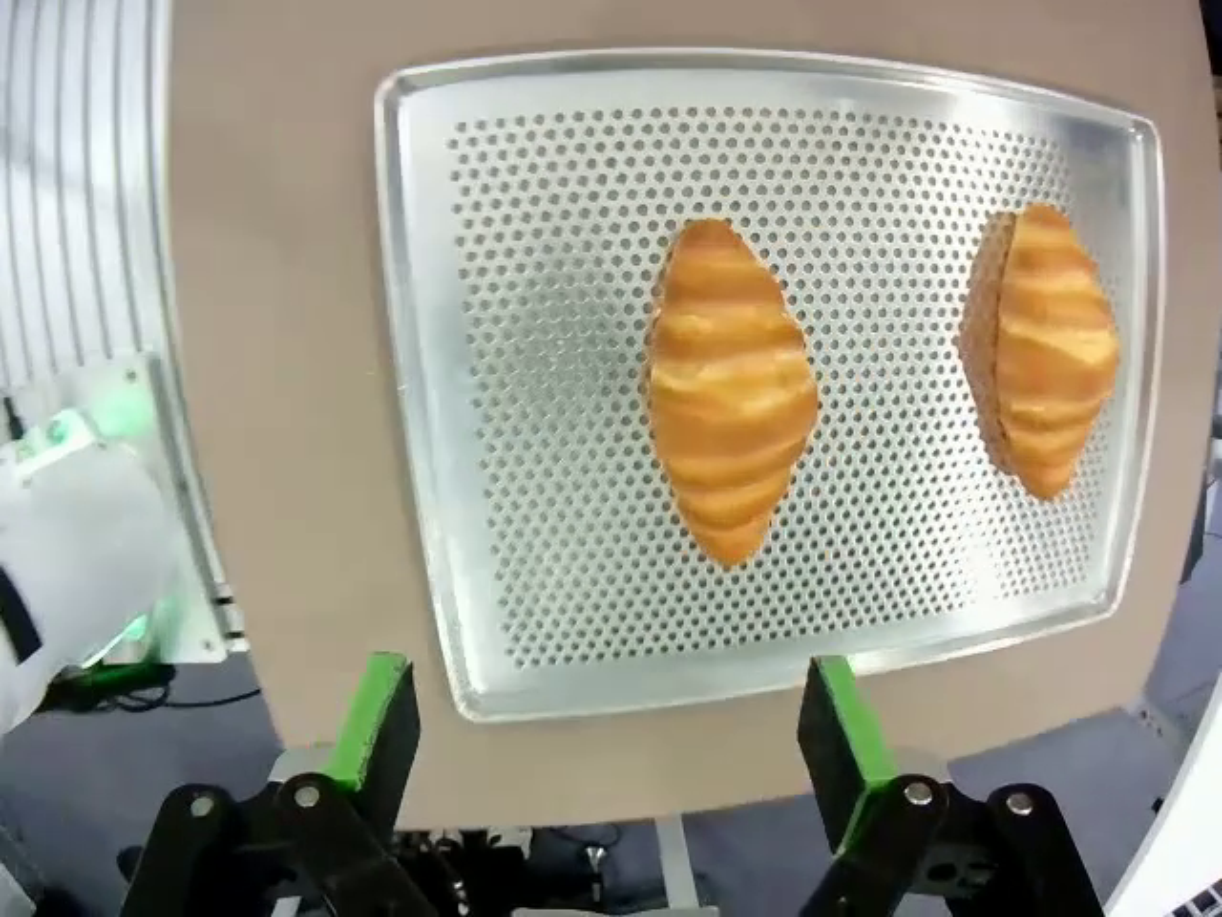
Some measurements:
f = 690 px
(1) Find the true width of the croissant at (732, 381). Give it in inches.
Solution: 2.6 inches
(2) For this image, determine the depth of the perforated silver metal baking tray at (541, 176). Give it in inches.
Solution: 10.6 inches
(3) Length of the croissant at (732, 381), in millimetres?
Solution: 142 millimetres
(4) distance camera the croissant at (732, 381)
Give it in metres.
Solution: 0.258 metres
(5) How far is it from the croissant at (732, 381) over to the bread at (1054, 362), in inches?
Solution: 6.2 inches
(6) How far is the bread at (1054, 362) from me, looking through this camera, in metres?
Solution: 0.267 metres
